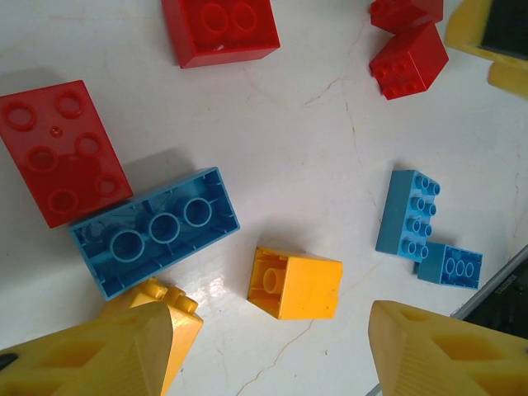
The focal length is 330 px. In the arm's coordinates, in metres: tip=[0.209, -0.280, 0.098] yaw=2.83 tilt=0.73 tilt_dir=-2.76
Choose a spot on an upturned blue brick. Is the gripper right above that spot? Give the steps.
Upturned blue brick: at (157, 231)
Going straight down, the gripper lands at: (177, 268)
Offset right in the image ≈ -0.015 m
Offset up in the image ≈ 0.021 m
Image right, in the arm's axes = (cos(yaw), sin(yaw)) = (cos(2.83), sin(2.83)) = (-0.952, 0.307)
Image up, in the arm's axes = (-sin(yaw), cos(yaw)) = (-0.307, -0.952)
Move = offset right × image right + offset up × image up = -0.015 × (-0.952, 0.307) + 0.021 × (-0.307, -0.952) = (0.008, -0.025) m
Target = tip + move = (0.209, -0.280) + (0.008, -0.025) = (0.217, -0.305) m
Distance to move = √(0.008² + (-0.025)²) = 0.026 m
Lined up (within 0.02 m)? 0.026 ≥ 0.02, so no
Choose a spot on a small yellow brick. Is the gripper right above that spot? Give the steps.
Small yellow brick: at (295, 285)
Going straight down, the gripper lands at: (177, 268)
Offset right in the image ≈ 0.049 m
Offset up in the image ≈ -0.009 m
Image right, in the arm's axes = (cos(yaw), sin(yaw)) = (cos(2.83), sin(2.83)) = (-0.952, 0.307)
Image up, in the arm's axes = (-sin(yaw), cos(yaw)) = (-0.307, -0.952)
Move = offset right × image right + offset up × image up = 0.049 × (-0.952, 0.307) + (-0.009) × (-0.307, -0.952) = (-0.044, 0.024) m
Target = tip + move = (0.209, -0.280) + (-0.044, 0.024) = (0.165, -0.256) m
Distance to move = √((-0.044)² + 0.024²) = 0.050 m
Lined up (within 0.02 m)? 0.050 ≥ 0.02, so no
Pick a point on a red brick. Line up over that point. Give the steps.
Red brick: at (62, 153)
Going straight down, the gripper lands at: (177, 268)
Offset right in the image ≈ -0.049 m
Offset up in the image ≈ 0.052 m
Image right, in the arm's axes = (cos(yaw), sin(yaw)) = (cos(2.83), sin(2.83)) = (-0.952, 0.307)
Image up, in the arm's axes = (-sin(yaw), cos(yaw)) = (-0.307, -0.952)
Move = offset right × image right + offset up × image up = -0.049 × (-0.952, 0.307) + 0.052 × (-0.307, -0.952) = (0.031, -0.065) m
Target = tip + move = (0.209, -0.280) + (0.031, -0.065) = (0.240, -0.345) m
Distance to move = √(0.031² + (-0.065)²) = 0.072 m
Already lined up (within 0.02 m)? 0.072 ≥ 0.02, so no
